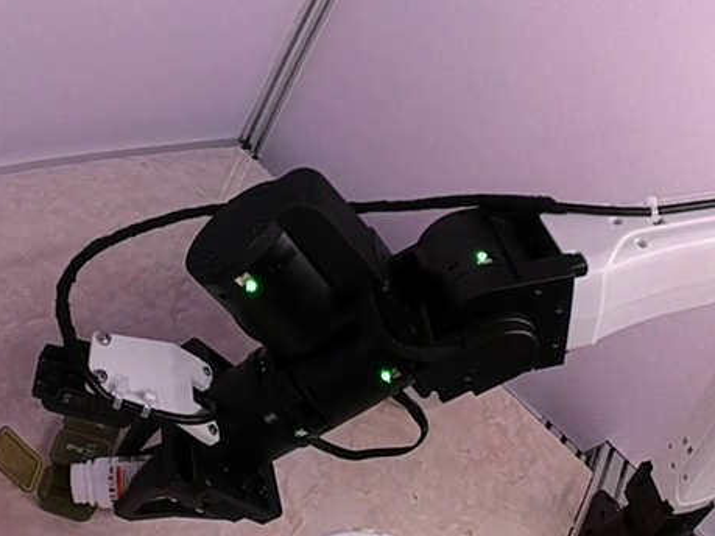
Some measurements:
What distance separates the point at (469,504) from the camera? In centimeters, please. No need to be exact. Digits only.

50

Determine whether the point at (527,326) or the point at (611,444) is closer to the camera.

point at (527,326)

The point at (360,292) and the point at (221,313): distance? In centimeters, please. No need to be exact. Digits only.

34

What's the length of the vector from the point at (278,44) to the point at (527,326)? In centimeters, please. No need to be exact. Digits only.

72

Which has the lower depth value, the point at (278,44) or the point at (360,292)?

point at (360,292)

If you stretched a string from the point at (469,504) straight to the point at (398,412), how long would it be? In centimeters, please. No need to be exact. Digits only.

12

